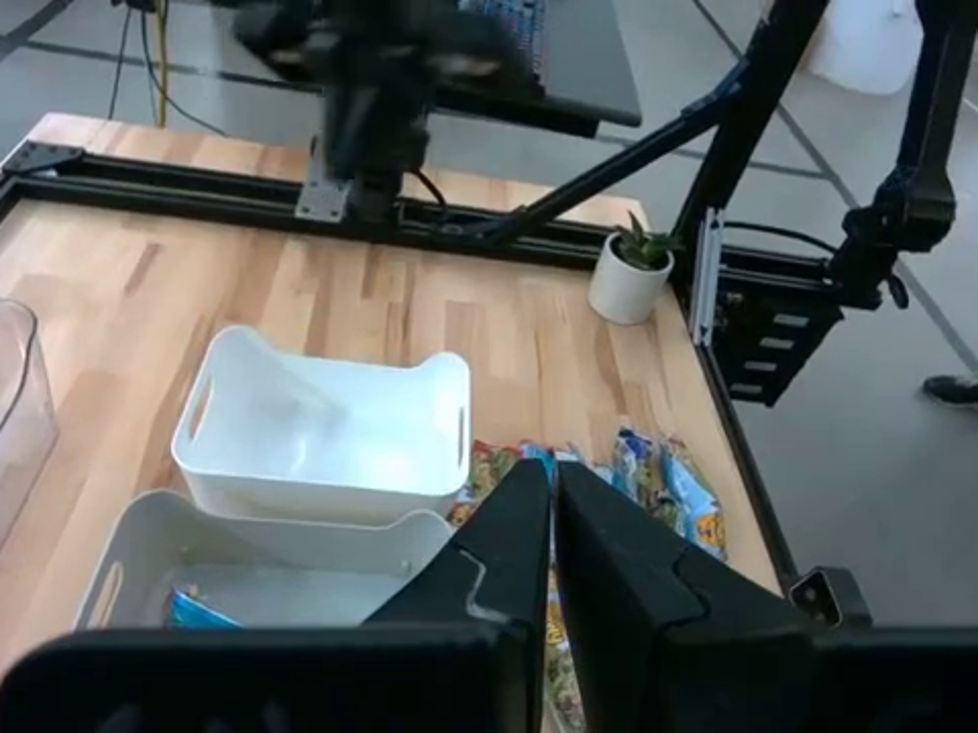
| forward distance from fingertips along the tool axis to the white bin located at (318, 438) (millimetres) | 385 |
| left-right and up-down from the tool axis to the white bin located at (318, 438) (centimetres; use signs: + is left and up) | 15.0, -17.7 |
